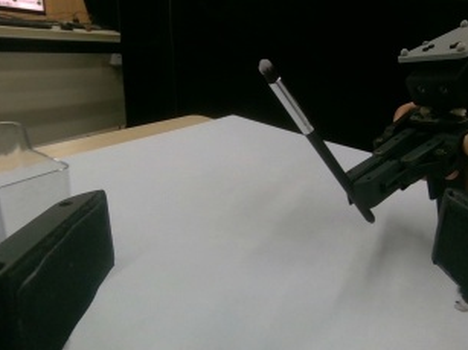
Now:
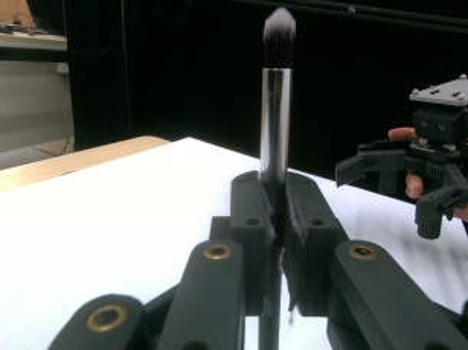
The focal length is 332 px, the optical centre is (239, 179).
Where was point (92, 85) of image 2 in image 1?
[142, 75]
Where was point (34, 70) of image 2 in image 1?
[90, 63]
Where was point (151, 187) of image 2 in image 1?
[198, 154]
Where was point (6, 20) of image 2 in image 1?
[67, 18]
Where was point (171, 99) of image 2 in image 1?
[214, 86]
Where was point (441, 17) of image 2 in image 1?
out of view
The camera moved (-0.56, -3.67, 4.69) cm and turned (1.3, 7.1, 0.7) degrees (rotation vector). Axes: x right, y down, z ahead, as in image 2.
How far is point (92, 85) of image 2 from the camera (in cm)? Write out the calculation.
Same point in image 1: (142, 75)
Lens distortion: small
Without the rotation = (142, 75) rotated by (-1.3, -7.1, -0.7) degrees = (95, 80)
Shift in y = 80 - 85 = -5 px, too small to triangulate
Estimated depth ≈ 132.9 cm
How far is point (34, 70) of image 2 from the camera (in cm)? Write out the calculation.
Same point in image 1: (90, 63)
Lens distortion: small
Without the rotation = (90, 63) rotated by (-1.3, -7.1, -0.7) degrees = (37, 66)
Shift in y = 66 - 70 = -4 px, too small to triangulate
Estimated depth ≈ 152.3 cm
